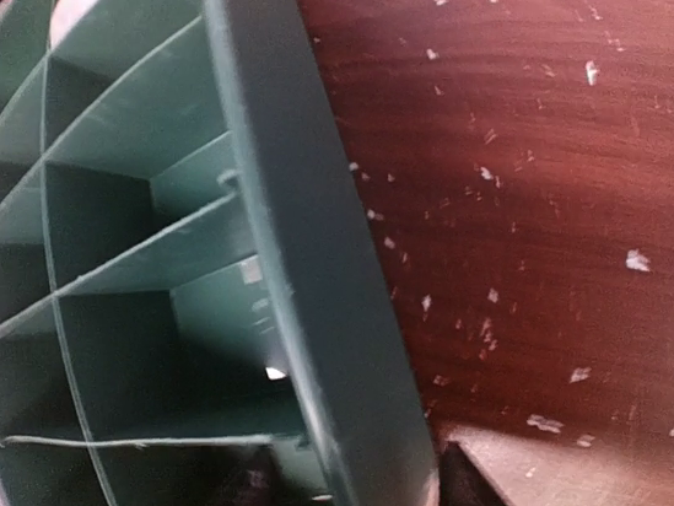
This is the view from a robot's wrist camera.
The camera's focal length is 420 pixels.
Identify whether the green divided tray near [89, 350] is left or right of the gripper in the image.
left
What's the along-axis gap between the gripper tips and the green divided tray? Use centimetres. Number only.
4.7
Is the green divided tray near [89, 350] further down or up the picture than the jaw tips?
up
